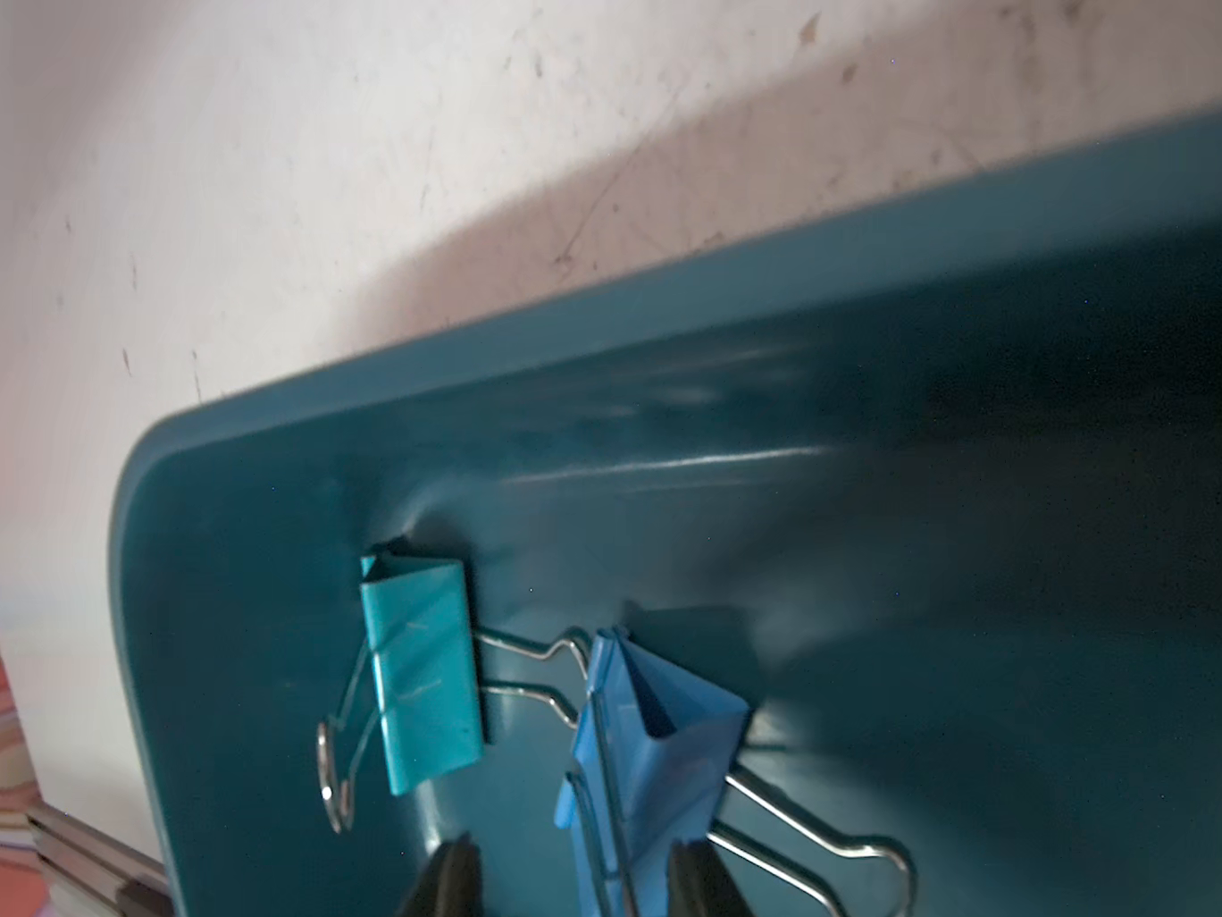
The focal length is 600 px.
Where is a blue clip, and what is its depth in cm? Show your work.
Location: (414, 590)
Edge pixels: (408, 558), (440, 775)
Span in pixels = √((440 − 408)² + (775 − 558)²) = 219 px
Real span ≈ 5.5 cm
Depth = focal length × real span ÷ span in pixels = 600 × 5.5 ÷ 219 = 15.1 cm
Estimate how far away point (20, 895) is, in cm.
47.3
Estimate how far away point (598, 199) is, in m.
0.119
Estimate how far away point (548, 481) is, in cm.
13.8
